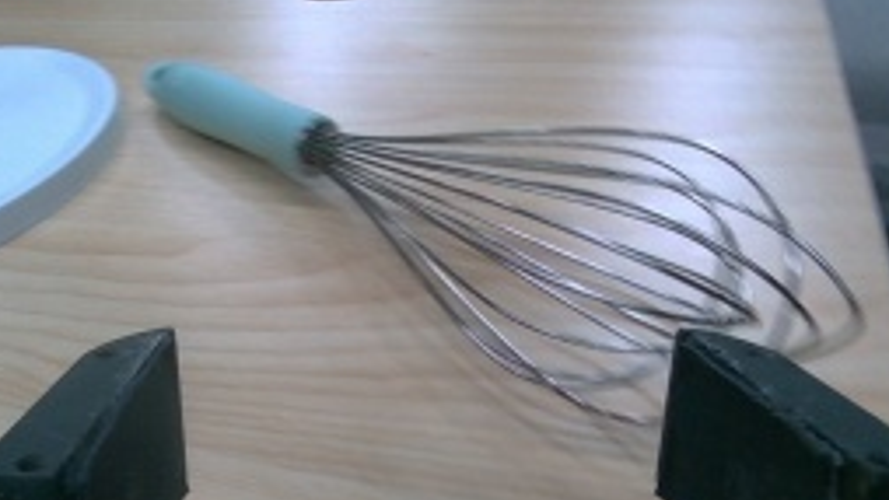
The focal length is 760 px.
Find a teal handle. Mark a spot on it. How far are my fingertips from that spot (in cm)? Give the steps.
Where the fingertips would meet: at (439, 400), depth ≈ 11.2 cm
Teal handle: at (218, 103), depth ≈ 28.4 cm
Ahead = object depth − fingertip depth = 28.4 − 11.2 = 17.2 cm
Right of the fingertips ≈ -6.9 cm
Down from the fingertips ≈ -10.1 cm
Distance = √(ahead² + right² + down²) = √(17.2² + (-6.9)² + (-10.1)²) = 21.1 cm
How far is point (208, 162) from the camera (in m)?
0.292
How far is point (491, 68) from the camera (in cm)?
33.1
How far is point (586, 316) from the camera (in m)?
0.203
